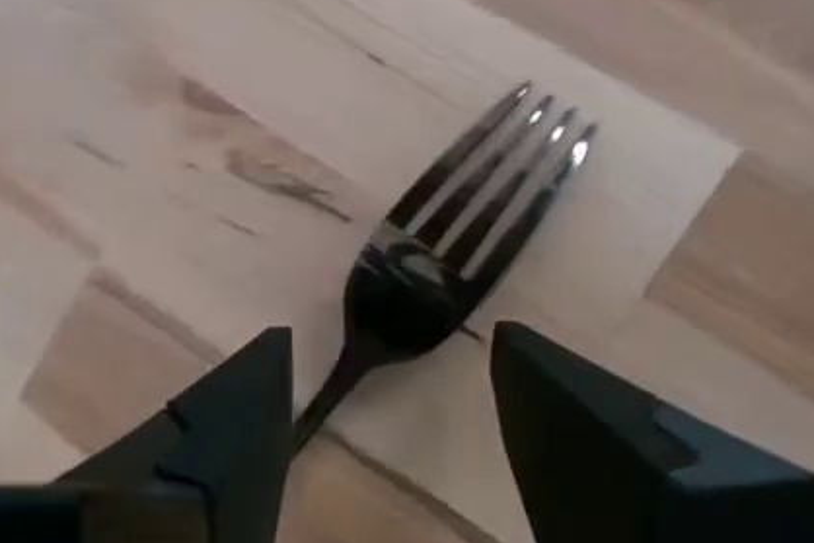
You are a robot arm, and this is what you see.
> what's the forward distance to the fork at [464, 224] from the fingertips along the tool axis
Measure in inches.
1.2 in.
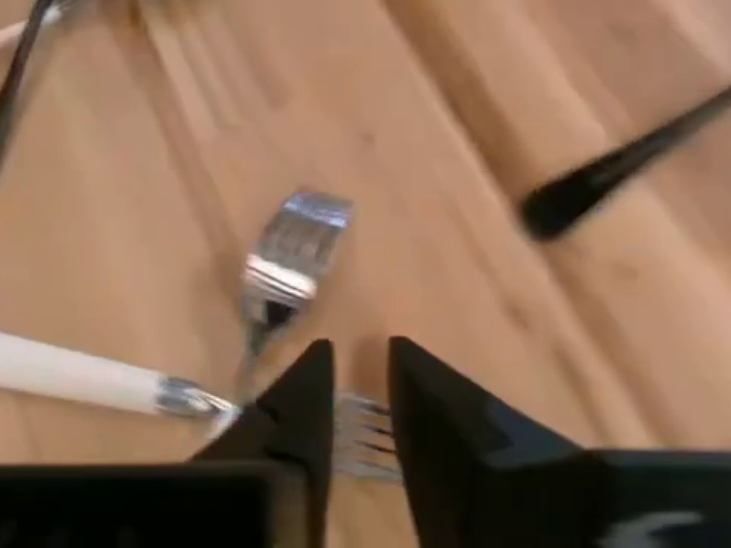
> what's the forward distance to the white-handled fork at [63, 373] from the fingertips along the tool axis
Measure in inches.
1.9 in.
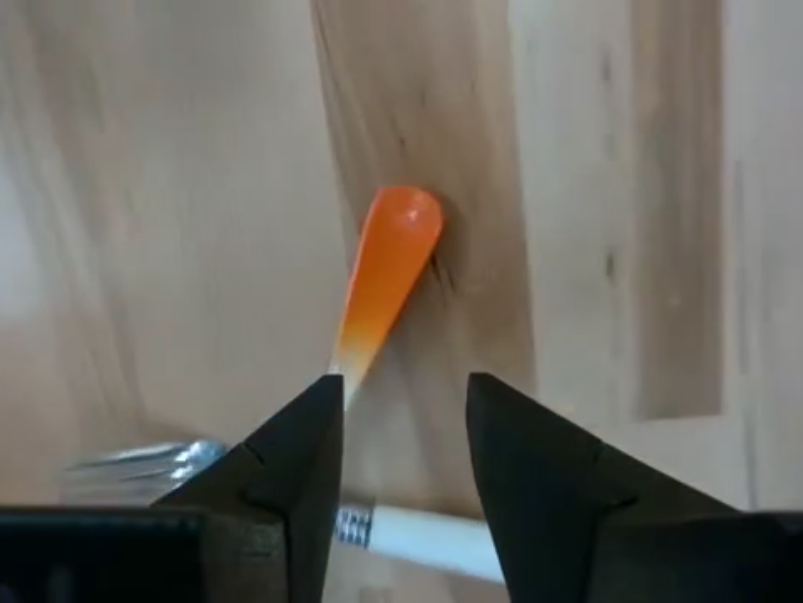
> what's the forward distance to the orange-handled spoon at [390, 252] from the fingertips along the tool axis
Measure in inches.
0.7 in.
